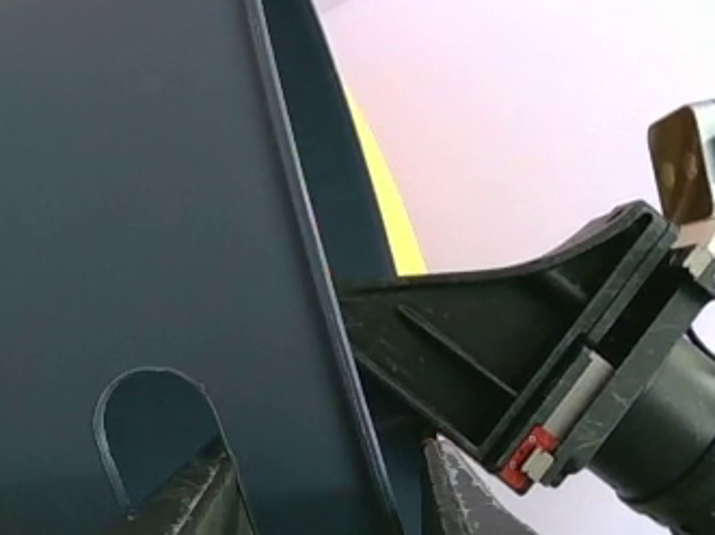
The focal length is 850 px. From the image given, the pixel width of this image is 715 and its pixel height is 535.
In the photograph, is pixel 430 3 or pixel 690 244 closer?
pixel 690 244

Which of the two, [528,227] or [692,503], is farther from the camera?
[528,227]

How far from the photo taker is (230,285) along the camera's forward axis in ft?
0.44

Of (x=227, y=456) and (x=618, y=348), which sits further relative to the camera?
(x=618, y=348)

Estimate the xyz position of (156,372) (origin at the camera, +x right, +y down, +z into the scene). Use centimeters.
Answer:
(-3.2, 1.7, 13.6)

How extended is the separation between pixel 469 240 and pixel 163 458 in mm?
732

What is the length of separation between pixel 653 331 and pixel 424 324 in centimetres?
7.0

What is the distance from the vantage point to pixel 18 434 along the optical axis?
0.14m

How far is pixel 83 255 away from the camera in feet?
0.45

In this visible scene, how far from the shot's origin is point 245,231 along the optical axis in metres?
0.13

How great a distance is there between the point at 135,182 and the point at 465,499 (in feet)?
0.23

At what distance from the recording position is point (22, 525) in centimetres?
13.8

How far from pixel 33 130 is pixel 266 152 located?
3.9 centimetres

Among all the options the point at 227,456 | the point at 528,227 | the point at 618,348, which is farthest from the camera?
the point at 528,227

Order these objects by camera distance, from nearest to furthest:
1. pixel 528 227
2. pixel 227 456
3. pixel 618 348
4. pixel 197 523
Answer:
pixel 197 523 < pixel 227 456 < pixel 618 348 < pixel 528 227

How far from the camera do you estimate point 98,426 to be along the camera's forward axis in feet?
0.45

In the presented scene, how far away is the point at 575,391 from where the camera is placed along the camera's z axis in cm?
25.3

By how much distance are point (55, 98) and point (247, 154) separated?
3.4 cm

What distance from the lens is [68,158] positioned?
13.8 centimetres

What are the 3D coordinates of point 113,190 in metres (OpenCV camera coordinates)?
(-0.039, -0.012, 0.136)

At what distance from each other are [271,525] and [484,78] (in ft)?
2.59

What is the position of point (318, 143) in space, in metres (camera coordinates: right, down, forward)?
(-0.012, -0.038, 0.266)

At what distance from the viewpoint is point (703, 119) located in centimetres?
28.1
